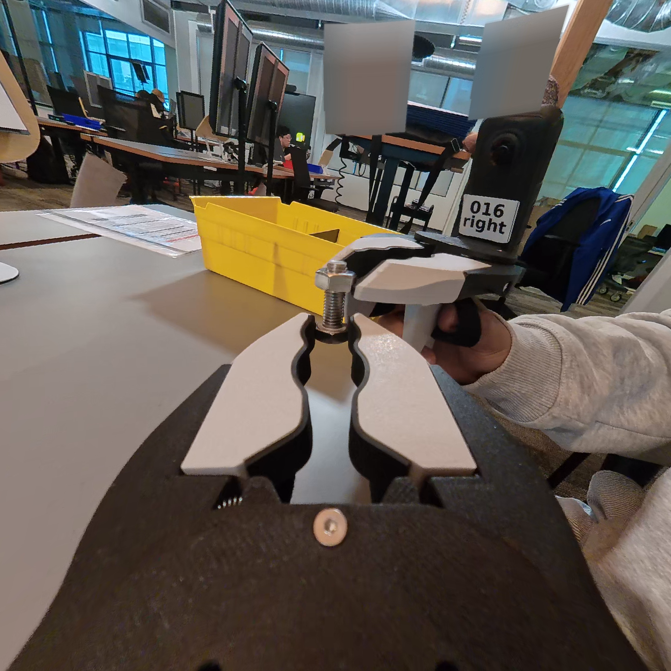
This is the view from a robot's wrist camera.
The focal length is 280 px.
* **distance camera to the spot at pixel (421, 401):** 8 cm
* **depth margin the spot at pixel (237, 129) over the spot at pixel (34, 437):** 89 cm
* **distant one of the spot at pixel (233, 170), the spot at pixel (305, 395):** the spot at pixel (233, 170)
* **front-most of the spot at pixel (503, 468), the spot at pixel (264, 279):** the spot at pixel (503, 468)
* **the spot at pixel (421, 401) / the spot at pixel (237, 129) distance:** 133 cm
